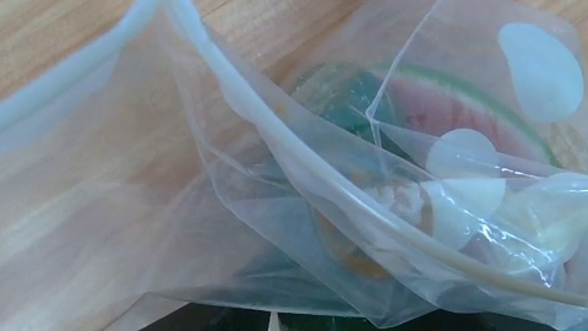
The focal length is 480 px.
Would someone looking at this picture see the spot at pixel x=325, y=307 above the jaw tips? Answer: no
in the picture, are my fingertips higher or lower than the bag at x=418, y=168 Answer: lower
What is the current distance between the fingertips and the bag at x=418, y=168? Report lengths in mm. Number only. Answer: 66
